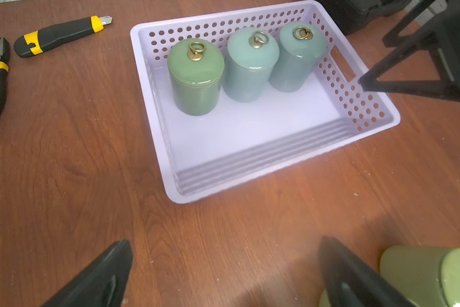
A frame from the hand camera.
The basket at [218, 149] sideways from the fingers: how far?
Left 1.4 cm
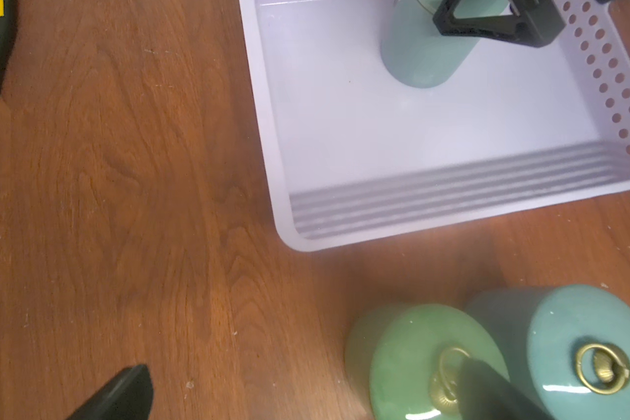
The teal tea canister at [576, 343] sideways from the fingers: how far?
Right 15.0 cm
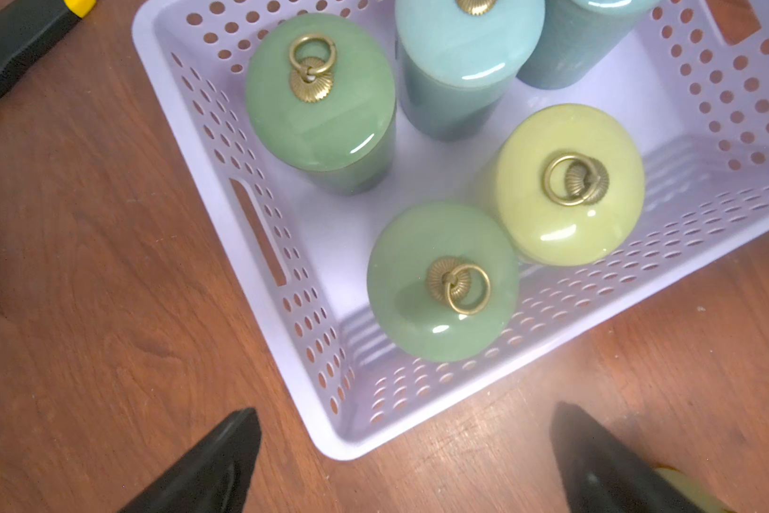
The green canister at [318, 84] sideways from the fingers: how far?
Left 4.5 cm
